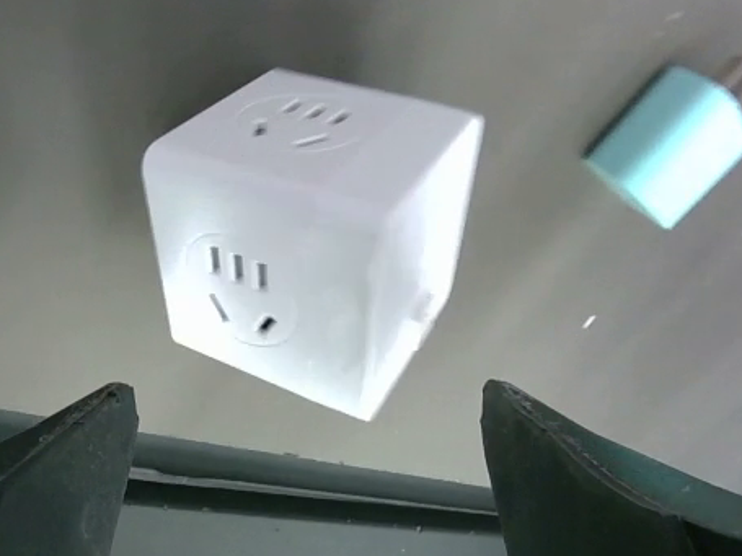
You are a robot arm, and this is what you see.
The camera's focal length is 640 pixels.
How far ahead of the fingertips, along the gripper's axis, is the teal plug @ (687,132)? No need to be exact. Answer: Still 10 cm.
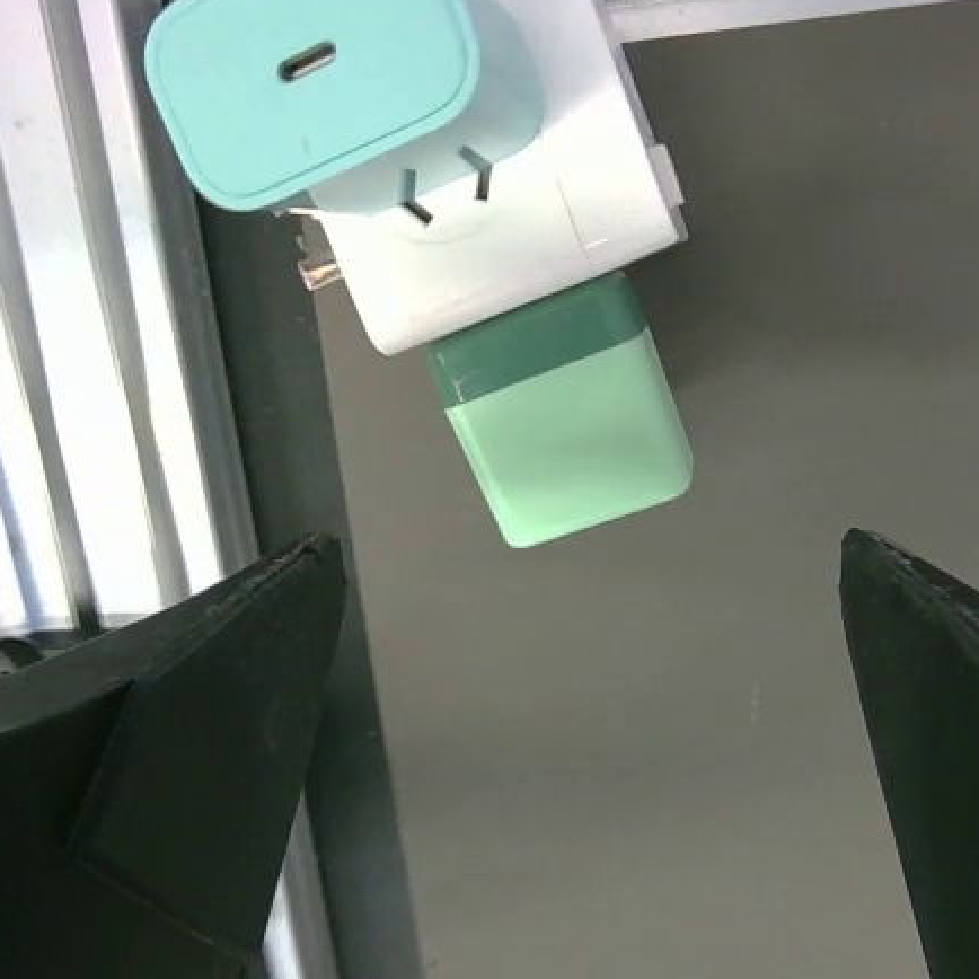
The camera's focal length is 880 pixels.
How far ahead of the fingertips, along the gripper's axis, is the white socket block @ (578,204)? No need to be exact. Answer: Still 4 cm.
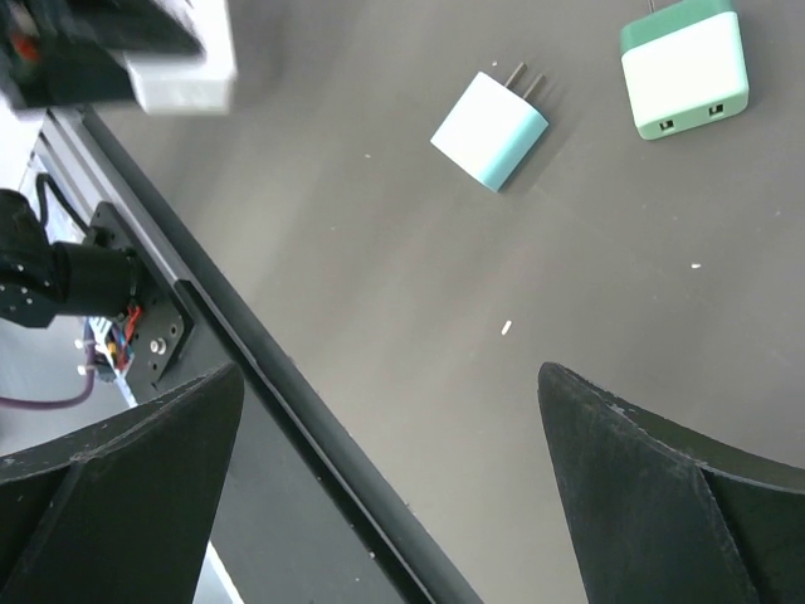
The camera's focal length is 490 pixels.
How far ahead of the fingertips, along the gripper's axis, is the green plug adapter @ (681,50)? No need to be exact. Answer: Still 12 cm.
